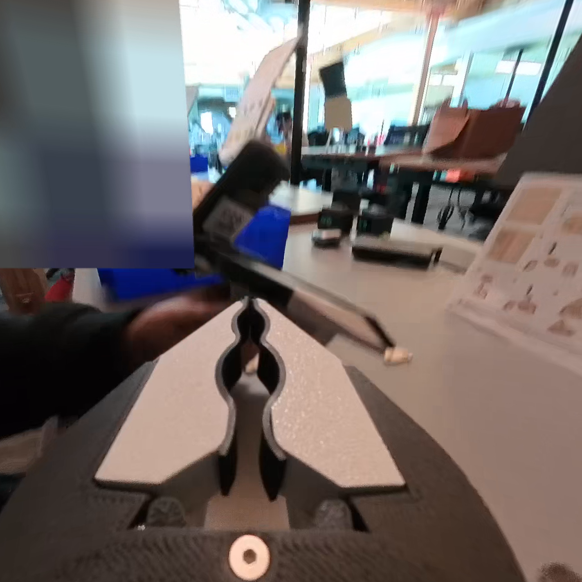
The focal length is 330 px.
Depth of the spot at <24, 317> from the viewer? 269 mm.
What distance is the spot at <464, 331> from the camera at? 400 mm.
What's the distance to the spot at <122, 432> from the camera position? 66 mm.
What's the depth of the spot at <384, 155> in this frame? 2502 mm.
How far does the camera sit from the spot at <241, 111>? 1406 mm.
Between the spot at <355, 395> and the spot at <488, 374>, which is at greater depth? The spot at <488, 374>.
